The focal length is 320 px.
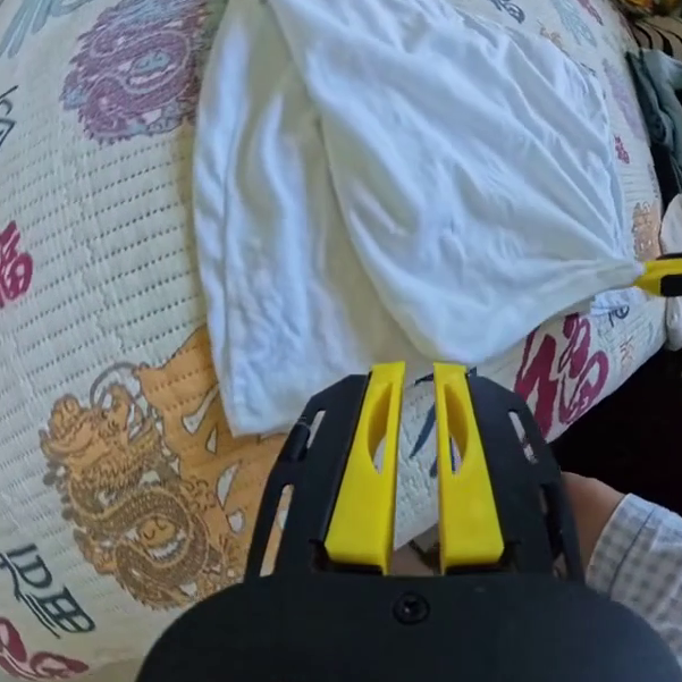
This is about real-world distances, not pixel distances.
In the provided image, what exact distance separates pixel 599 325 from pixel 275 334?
30.5 cm

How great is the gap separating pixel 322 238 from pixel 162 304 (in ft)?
0.28

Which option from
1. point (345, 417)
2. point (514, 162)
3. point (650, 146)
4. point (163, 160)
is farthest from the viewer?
point (650, 146)

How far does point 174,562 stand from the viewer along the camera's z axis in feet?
0.49

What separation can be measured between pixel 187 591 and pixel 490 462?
19.7cm

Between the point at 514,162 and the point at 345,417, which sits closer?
the point at 345,417

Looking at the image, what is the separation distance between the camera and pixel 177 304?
0.494 feet

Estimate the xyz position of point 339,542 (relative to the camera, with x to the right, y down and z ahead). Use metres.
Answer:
(-0.002, 0.043, 0.061)

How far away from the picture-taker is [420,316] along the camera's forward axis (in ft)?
0.56

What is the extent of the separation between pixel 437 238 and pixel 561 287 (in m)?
0.11

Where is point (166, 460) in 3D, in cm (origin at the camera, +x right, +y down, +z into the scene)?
(-9.5, 5.9, 15.2)

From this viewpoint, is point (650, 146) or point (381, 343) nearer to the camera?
point (381, 343)

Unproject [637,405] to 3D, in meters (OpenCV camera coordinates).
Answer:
(0.632, 0.137, 0.479)

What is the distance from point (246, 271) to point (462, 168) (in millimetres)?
139

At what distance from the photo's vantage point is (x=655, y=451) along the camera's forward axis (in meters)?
0.43

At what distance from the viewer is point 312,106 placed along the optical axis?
0.486 ft

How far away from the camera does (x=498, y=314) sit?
7.28 inches

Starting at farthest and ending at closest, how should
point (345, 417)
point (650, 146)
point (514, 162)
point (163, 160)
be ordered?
1. point (650, 146)
2. point (514, 162)
3. point (163, 160)
4. point (345, 417)

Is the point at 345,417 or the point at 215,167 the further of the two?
the point at 215,167

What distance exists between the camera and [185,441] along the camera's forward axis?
15.5 centimetres

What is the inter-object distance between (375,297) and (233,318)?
7.6 centimetres

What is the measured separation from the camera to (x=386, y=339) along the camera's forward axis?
182mm

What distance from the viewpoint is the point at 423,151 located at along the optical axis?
0.539ft
